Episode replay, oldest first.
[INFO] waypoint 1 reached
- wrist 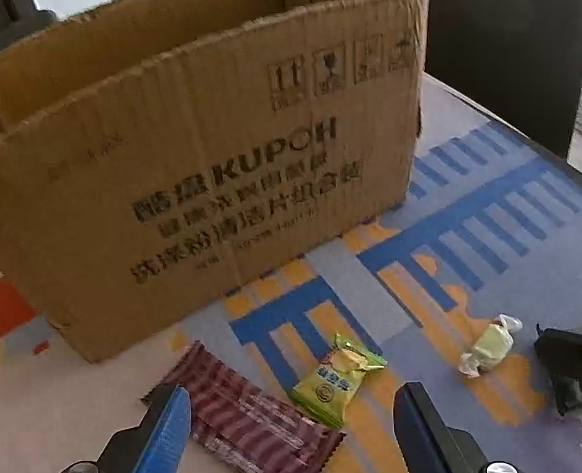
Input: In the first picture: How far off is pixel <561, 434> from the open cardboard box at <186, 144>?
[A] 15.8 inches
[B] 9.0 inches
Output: B
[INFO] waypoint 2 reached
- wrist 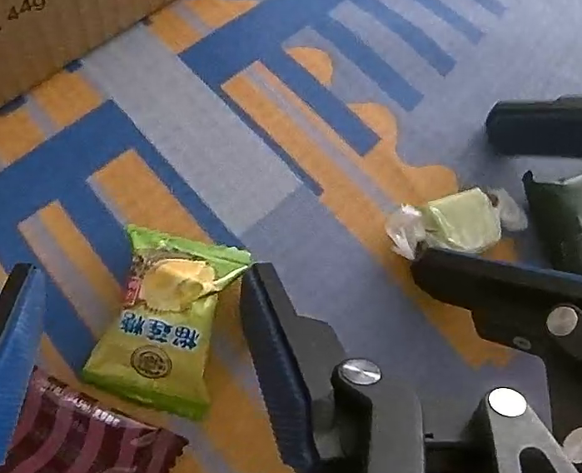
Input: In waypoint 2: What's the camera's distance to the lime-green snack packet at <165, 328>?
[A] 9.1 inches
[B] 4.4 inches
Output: B
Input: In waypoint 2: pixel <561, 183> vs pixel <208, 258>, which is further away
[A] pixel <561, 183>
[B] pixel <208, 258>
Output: A
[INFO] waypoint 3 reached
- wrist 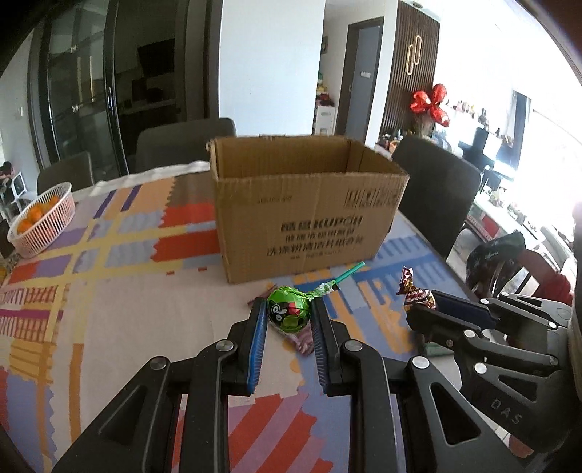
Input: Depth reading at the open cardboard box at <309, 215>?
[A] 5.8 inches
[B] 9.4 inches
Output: B
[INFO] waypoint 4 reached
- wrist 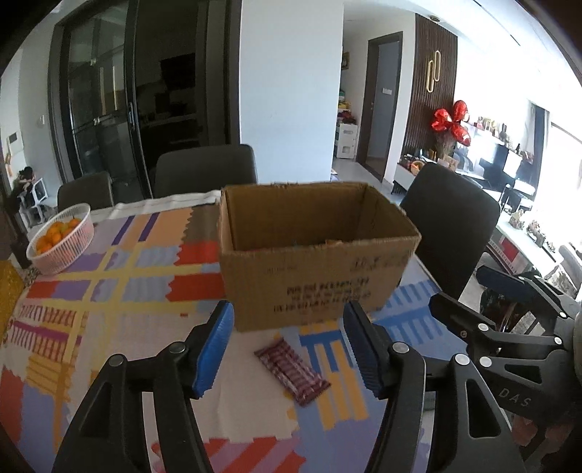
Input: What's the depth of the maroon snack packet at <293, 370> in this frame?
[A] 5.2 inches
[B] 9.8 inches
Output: B
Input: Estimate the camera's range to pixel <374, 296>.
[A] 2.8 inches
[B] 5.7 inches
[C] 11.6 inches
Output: C
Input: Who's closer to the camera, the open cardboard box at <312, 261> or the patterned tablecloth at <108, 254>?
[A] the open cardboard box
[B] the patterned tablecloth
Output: A
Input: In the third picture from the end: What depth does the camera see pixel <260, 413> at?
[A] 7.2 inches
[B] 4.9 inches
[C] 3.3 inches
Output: B
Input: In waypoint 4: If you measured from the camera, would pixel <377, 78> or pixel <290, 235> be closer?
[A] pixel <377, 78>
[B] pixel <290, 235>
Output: B
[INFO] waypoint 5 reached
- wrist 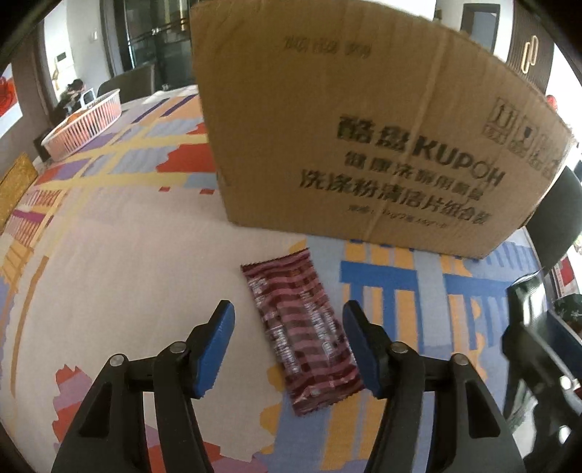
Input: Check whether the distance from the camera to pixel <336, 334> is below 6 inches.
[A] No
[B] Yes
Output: B
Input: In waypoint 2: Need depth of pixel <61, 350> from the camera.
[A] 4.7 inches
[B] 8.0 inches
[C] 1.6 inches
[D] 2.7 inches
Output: A
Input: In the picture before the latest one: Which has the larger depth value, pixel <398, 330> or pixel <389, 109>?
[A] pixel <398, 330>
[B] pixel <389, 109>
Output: B
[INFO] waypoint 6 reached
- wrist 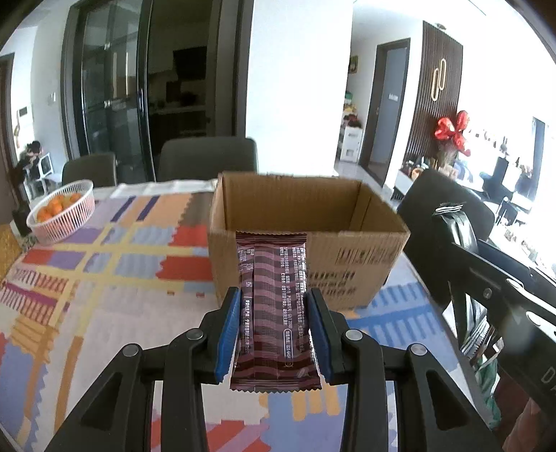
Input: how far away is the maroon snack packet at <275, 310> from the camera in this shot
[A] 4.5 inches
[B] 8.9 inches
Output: A
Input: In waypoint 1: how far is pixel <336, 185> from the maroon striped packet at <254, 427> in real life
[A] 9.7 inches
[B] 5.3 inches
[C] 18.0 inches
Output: B
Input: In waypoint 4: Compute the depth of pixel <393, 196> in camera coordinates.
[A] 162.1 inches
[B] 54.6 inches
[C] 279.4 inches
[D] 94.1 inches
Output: D
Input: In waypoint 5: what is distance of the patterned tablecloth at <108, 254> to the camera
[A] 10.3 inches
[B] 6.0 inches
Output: B
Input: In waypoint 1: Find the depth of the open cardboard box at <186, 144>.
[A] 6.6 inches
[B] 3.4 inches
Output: A
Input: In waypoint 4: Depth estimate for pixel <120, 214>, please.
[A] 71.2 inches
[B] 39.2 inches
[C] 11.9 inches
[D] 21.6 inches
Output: D
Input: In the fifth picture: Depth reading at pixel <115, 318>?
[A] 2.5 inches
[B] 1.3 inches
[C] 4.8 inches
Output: C
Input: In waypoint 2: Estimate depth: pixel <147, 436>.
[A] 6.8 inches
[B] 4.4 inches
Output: B
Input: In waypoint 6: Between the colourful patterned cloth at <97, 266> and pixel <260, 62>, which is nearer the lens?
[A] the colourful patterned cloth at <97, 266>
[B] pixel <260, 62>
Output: A
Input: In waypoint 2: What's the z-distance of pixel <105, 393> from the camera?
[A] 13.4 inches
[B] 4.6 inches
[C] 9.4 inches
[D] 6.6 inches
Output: B
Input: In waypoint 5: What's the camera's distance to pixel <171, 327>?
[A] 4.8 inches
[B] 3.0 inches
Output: A
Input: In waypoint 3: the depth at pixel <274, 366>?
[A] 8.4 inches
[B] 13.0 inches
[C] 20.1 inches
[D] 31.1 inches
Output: A
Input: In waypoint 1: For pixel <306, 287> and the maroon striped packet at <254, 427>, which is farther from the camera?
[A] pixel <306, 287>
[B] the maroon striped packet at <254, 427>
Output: A
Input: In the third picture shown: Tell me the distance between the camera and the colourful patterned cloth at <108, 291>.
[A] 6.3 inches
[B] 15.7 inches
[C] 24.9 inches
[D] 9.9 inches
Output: D
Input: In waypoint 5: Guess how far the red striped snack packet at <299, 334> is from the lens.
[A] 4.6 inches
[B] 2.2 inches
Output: A
